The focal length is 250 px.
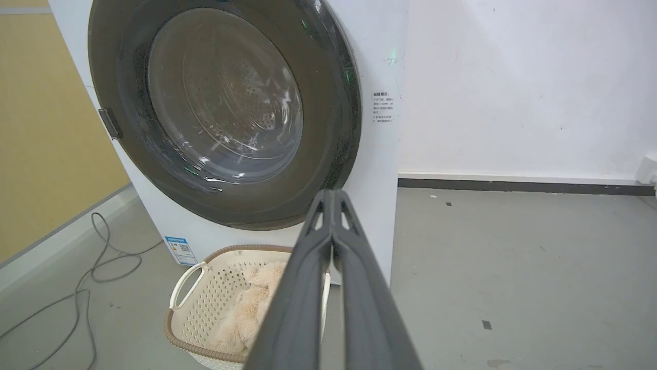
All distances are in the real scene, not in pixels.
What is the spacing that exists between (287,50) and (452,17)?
2.011 ft

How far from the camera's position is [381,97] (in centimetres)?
37.6

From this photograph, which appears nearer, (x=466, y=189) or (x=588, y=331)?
(x=588, y=331)

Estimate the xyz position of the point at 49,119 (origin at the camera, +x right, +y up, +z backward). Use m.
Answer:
(-0.981, 0.223, -0.832)

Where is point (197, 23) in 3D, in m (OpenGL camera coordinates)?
(-0.210, 0.258, -0.397)

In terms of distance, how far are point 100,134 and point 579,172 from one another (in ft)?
6.07

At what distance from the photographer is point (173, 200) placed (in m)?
0.55

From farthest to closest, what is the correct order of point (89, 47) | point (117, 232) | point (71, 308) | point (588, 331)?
point (117, 232), point (71, 308), point (588, 331), point (89, 47)

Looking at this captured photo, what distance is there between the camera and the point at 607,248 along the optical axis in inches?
26.76

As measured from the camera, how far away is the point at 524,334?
20.52 inches

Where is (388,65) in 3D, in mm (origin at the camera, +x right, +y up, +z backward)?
(85, 166, -352)

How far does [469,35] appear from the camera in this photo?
720 millimetres

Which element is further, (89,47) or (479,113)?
(479,113)

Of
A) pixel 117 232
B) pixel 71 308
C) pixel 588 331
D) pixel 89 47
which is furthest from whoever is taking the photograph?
pixel 117 232

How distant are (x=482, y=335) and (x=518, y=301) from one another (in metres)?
0.14

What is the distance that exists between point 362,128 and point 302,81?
117mm

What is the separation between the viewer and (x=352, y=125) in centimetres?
36.5

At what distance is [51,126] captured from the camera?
840 mm

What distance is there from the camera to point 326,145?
0.40m

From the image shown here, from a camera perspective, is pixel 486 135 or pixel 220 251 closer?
pixel 220 251

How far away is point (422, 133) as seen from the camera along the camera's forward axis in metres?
0.90

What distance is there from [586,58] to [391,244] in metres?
0.82

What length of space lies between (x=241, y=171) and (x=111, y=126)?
0.823 ft
